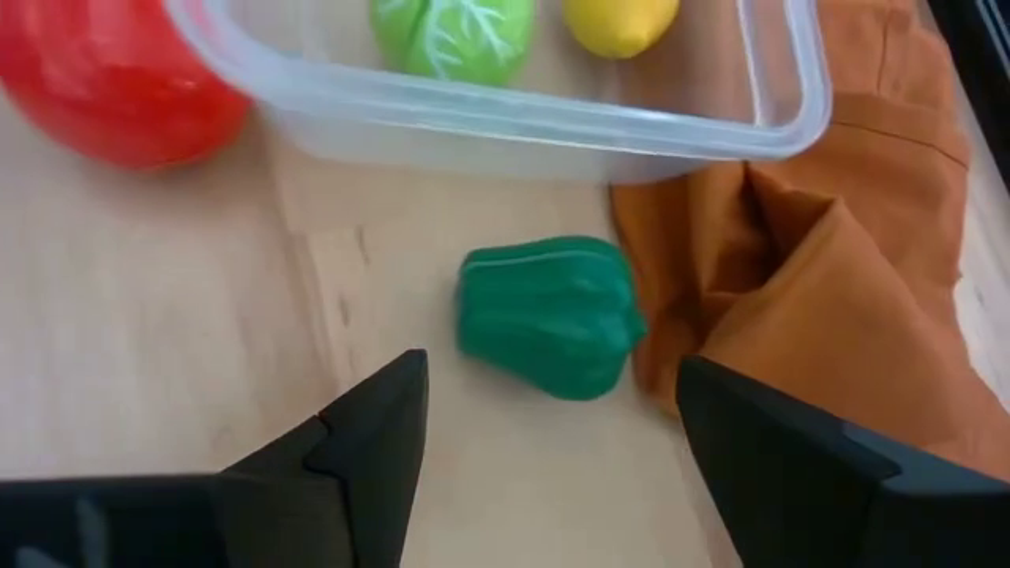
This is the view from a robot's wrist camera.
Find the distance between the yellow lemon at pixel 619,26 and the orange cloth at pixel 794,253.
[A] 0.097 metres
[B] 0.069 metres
A
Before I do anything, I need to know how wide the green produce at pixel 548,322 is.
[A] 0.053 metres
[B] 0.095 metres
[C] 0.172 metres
A
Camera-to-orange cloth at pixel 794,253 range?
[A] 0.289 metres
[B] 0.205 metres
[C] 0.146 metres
C
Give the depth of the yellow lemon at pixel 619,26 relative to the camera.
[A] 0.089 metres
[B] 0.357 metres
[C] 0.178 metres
C
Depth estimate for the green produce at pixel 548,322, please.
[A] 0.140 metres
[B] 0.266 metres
A
